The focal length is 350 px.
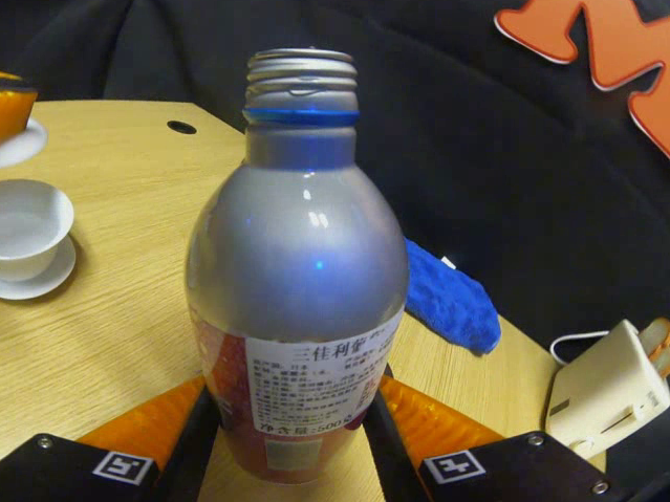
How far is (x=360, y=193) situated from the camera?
0.082 meters

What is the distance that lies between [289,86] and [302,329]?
6.3 cm

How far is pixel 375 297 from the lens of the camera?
80 mm

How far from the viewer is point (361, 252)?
0.253 ft

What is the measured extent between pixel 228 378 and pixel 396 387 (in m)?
0.078

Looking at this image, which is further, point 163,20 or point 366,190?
point 163,20

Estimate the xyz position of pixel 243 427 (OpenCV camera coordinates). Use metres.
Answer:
(-0.029, 0.071, 0.100)

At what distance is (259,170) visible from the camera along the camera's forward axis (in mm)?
78

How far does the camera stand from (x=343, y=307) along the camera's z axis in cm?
7.5

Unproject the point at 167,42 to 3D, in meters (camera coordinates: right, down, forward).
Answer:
(-0.367, -0.547, 0.561)

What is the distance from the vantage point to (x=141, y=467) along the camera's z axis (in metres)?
0.061

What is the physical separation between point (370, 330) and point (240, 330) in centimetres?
3.2

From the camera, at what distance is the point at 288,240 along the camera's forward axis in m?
0.072

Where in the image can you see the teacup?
(14, 231)

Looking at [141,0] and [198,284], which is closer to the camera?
[198,284]

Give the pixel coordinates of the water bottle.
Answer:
(297,269)

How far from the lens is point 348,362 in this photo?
83 mm

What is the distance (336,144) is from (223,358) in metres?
0.070

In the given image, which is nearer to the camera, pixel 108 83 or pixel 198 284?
pixel 198 284
